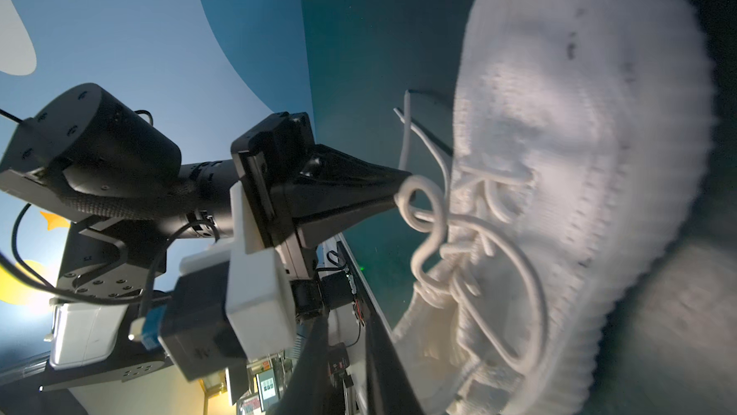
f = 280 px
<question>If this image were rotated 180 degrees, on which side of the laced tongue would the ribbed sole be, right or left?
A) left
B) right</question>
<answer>A</answer>
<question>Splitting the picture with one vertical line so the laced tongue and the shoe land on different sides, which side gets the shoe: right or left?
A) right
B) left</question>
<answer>A</answer>
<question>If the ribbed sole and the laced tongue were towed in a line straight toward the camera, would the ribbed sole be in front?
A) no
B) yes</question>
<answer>B</answer>
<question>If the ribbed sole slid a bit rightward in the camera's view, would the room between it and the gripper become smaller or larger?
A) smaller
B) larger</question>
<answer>B</answer>
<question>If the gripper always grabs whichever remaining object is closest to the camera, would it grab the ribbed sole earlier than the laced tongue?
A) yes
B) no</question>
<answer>A</answer>
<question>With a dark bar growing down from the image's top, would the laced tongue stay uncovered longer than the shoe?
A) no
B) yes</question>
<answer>B</answer>
